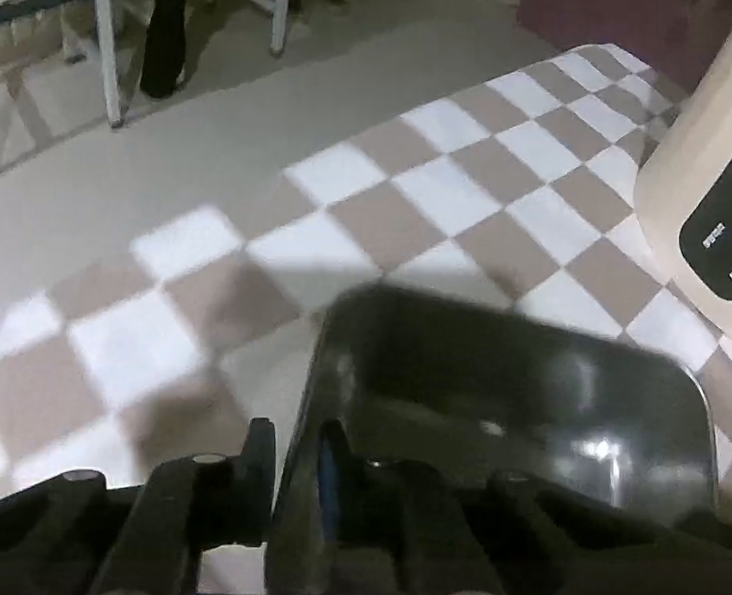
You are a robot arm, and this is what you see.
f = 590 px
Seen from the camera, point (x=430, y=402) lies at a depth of 20.8cm.
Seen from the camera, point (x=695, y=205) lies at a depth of 26.0cm.
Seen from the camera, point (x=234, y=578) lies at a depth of 15.3cm.
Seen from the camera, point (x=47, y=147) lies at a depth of 128.0cm.
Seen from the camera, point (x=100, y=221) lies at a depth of 119.1cm.
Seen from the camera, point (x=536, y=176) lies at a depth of 29.1cm.
